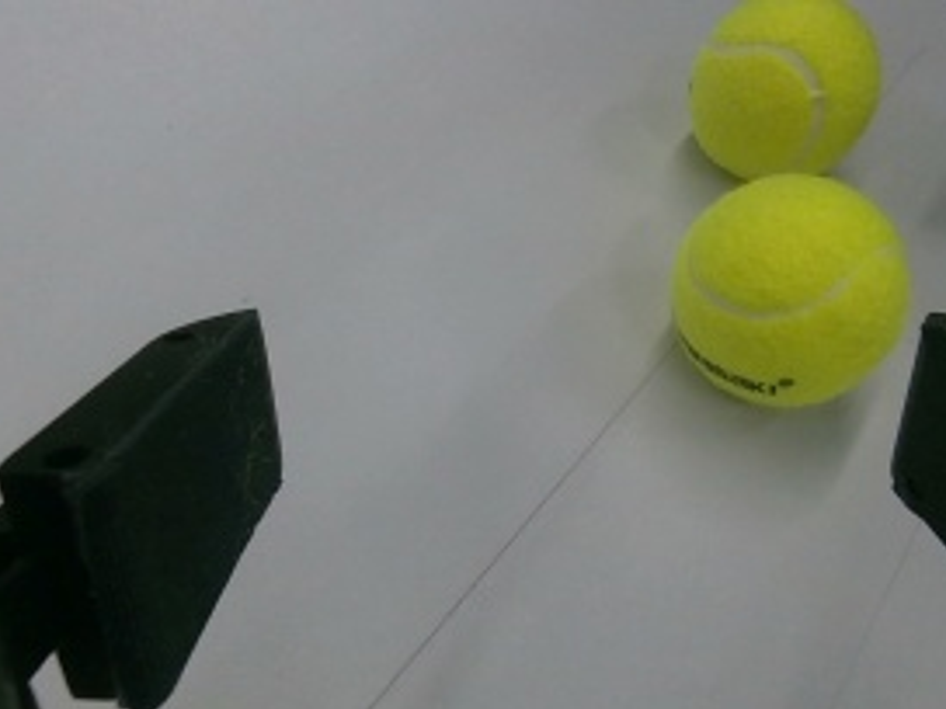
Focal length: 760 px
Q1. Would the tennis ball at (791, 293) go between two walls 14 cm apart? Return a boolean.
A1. true

